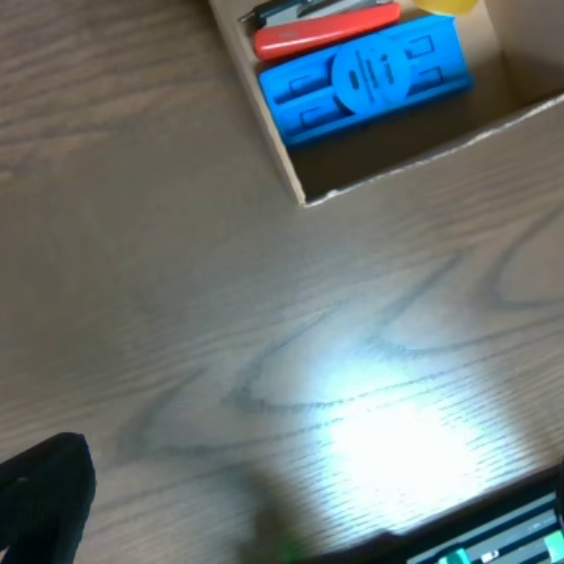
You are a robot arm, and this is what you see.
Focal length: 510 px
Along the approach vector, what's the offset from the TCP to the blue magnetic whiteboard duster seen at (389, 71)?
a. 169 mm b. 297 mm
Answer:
b
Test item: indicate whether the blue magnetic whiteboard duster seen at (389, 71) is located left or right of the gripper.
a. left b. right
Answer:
b
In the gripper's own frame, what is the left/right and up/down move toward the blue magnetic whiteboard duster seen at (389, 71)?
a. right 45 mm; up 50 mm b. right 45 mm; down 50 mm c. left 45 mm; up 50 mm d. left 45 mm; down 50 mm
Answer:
a
